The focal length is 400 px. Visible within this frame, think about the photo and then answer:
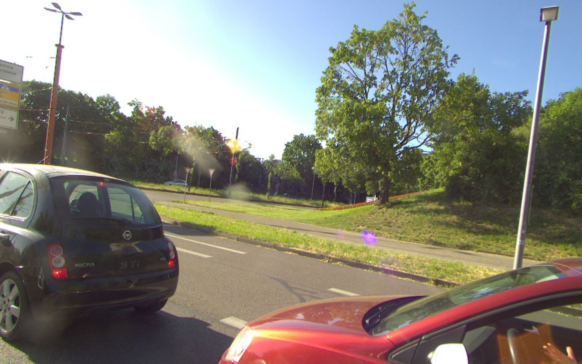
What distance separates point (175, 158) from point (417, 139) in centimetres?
5950

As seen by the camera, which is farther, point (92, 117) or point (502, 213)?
point (92, 117)

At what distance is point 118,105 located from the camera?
244 feet

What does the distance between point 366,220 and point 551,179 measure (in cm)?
899

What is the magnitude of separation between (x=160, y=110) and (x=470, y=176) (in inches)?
2687

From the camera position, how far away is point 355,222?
22255mm

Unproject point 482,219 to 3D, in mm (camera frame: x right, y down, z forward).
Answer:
(9082, 1728, 18844)

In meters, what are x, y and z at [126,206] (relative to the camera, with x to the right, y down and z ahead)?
(-1.69, 0.25, 4.04)

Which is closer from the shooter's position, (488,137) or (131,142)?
(488,137)

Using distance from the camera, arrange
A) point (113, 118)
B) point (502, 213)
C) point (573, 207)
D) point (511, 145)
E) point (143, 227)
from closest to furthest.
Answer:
point (143, 227) → point (573, 207) → point (502, 213) → point (511, 145) → point (113, 118)

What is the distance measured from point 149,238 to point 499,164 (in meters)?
20.0

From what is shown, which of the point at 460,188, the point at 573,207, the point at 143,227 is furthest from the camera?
the point at 460,188

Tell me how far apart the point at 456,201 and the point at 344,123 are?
299 inches

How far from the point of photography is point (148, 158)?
75203 millimetres

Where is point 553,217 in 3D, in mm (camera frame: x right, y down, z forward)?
(11679, 1557, 17781)

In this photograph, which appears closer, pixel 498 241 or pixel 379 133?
pixel 498 241

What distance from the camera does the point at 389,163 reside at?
24465mm

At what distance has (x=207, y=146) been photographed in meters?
48.2

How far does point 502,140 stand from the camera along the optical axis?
19.4 m

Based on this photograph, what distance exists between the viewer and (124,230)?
3828 mm

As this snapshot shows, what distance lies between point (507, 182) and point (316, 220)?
1063 cm

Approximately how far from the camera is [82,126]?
205ft

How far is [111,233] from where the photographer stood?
12.5 ft
